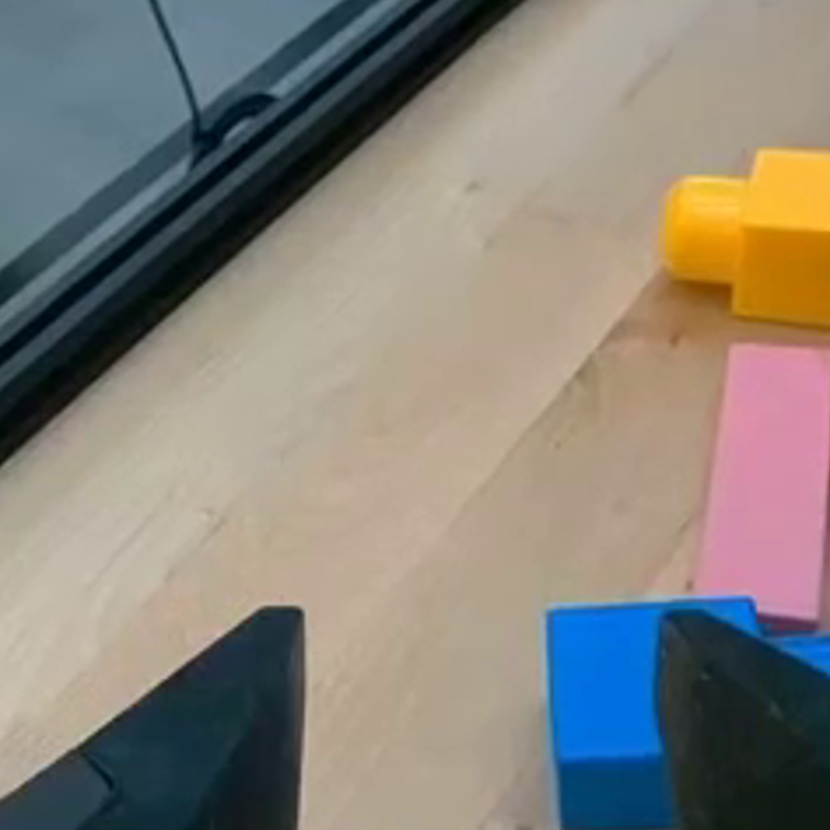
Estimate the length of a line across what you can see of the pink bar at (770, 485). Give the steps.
Actual size ≈ 2.3 cm
Endpoints: (713, 481), (828, 491)
Apparent size = √((828 - 713)² + (491 - 481)²) = 115 px
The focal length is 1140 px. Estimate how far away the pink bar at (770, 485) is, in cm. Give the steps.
Depth = focal length · actual size / apparent size = 1140 · 2.3 / 115 = 22.8 cm
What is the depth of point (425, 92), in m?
0.380
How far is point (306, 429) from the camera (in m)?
0.290
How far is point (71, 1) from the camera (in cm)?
228.8
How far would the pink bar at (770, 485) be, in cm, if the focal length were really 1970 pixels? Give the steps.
Depth = focal length · actual size / apparent size = 1970 · 2.3 / 115 = 39.4 cm
